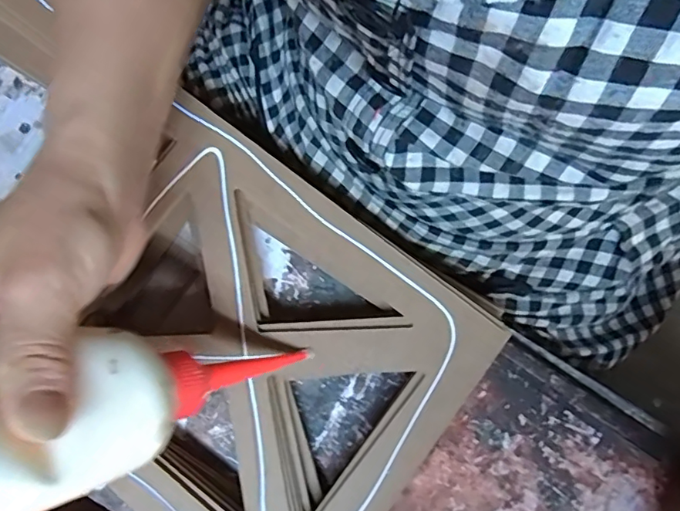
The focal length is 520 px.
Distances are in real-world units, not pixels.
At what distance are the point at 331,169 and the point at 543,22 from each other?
19.9 centimetres

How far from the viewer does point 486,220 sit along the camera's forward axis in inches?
12.03

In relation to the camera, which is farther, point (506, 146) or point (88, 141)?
point (506, 146)

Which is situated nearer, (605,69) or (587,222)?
(605,69)

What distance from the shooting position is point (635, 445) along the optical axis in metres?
0.31

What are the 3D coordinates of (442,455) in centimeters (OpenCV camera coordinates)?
(5.9, 11.7, 30.5)

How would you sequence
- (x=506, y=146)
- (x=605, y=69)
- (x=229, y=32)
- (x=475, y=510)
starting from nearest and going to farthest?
(x=605, y=69) < (x=506, y=146) < (x=475, y=510) < (x=229, y=32)

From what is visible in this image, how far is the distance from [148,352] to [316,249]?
0.13 metres

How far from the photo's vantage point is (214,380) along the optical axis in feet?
0.76

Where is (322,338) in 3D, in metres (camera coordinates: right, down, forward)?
(-0.011, 0.046, 0.283)

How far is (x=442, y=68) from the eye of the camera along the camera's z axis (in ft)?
0.62

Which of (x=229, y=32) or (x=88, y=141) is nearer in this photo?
(x=88, y=141)

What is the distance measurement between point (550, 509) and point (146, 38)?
0.33m

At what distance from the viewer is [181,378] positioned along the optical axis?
0.21 m

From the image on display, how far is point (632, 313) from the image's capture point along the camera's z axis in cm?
41.7

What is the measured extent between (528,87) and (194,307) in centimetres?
22.9

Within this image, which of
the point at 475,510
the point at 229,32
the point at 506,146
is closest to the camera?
the point at 506,146

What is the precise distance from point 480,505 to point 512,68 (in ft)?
0.79

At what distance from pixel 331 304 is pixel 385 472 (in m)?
0.10

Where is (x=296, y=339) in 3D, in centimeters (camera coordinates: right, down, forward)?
(-2.5, 4.6, 28.4)

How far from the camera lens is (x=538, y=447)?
307mm

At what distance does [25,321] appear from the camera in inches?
6.62

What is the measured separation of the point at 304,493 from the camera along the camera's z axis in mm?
281
